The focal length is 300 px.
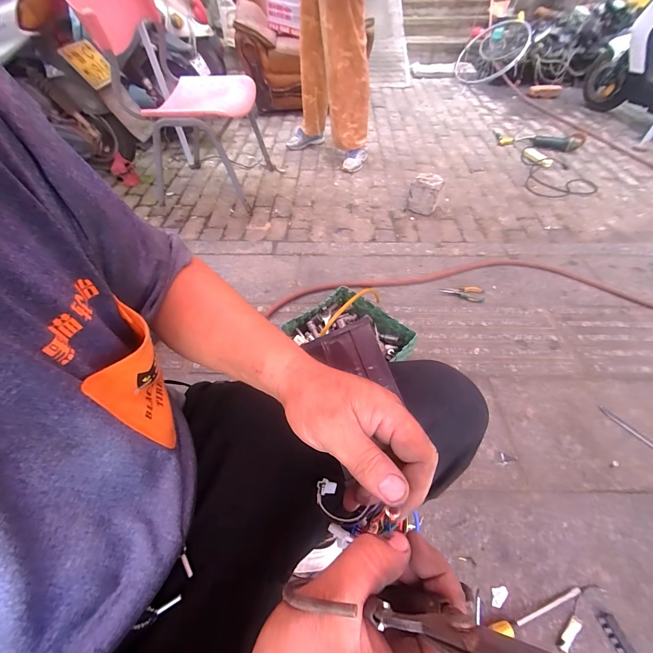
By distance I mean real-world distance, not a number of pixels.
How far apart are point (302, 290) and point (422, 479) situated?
98.9 cm

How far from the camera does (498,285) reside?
118.5 centimetres

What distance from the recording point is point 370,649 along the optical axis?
0.502ft

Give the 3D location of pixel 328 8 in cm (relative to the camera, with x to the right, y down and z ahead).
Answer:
(1.2, -141.7, 132.9)

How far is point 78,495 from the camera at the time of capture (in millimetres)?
212

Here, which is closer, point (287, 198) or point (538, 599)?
point (538, 599)

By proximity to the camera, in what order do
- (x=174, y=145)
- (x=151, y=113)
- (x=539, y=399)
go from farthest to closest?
(x=174, y=145), (x=151, y=113), (x=539, y=399)

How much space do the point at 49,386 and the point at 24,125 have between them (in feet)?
0.519

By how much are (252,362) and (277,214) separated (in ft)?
4.580

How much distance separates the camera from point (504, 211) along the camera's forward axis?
1.567m

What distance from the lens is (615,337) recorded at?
1008 mm

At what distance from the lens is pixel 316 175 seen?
179.8 cm

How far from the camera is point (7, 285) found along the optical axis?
0.573 feet

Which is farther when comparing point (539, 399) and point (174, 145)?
point (174, 145)

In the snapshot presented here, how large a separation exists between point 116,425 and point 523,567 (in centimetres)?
79.9

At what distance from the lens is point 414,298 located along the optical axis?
1.127m

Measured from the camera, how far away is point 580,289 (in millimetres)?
1178

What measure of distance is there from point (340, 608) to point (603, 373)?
1143mm

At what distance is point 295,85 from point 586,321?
239.1 centimetres

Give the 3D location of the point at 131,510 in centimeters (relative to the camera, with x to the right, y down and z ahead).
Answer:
(-15.9, 15.1, 24.8)

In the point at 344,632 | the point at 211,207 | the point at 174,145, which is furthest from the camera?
the point at 174,145

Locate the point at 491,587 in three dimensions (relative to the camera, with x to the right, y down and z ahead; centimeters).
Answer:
(32.7, 51.6, 58.9)

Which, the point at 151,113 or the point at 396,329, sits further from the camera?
the point at 151,113
